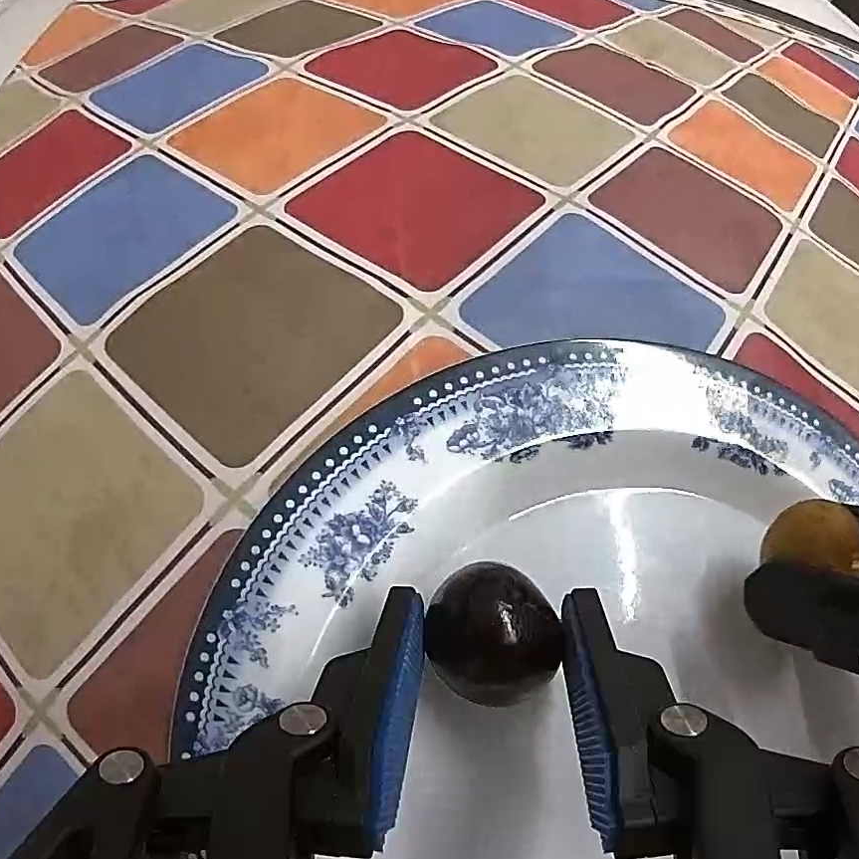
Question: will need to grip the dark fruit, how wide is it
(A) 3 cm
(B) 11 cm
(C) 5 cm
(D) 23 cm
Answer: (A)

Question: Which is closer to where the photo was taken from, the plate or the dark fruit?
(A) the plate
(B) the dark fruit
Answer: (B)

